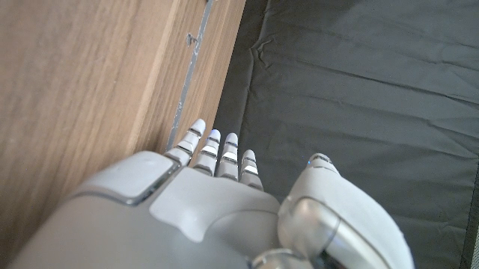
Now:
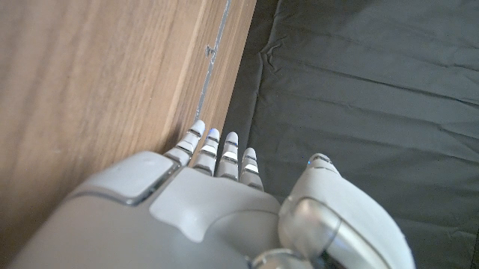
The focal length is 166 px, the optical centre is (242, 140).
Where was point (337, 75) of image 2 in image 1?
[329, 71]
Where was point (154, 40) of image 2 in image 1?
[116, 15]
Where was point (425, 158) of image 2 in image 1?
[415, 153]
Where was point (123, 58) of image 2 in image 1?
[71, 29]
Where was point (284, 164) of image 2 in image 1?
[276, 161]
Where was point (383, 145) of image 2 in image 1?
[374, 141]
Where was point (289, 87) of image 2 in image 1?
[280, 83]
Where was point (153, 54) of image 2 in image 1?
[116, 30]
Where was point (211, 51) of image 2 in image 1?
[194, 40]
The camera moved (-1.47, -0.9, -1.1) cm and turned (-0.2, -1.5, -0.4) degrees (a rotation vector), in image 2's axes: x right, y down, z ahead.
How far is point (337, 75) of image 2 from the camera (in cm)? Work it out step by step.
In image 1: (329, 71)
Lens distortion: small, but non-square pixels can throw off triangulation
Depth by eye ≈ 52.3 cm
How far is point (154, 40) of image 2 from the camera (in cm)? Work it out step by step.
In image 1: (116, 15)
Lens distortion: small, but non-square pixels can throw off triangulation
Depth by eye ≈ 12.0 cm
